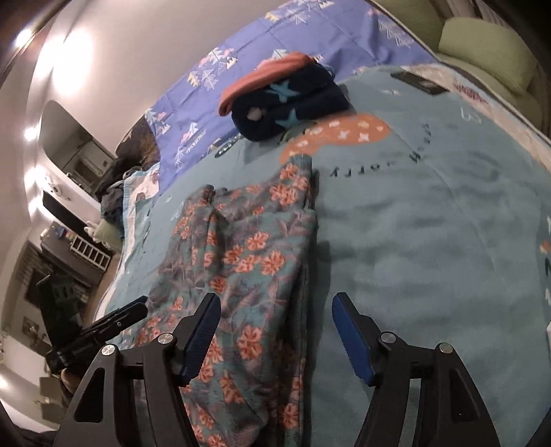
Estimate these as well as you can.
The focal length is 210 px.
> Estimate the distance that separates pixel [249, 358] and pixel [274, 349]. Use mm. Digits only.
16
> From this vantage point, how far off is pixel [443, 258], in mm? Digits only.
114
> From the camera's point of view, how much farther is pixel [168, 302] than pixel [455, 217], in mm? Digits only.
95
> How far does pixel [443, 258] sit from pixel [168, 302], in mm? Digits only.
272
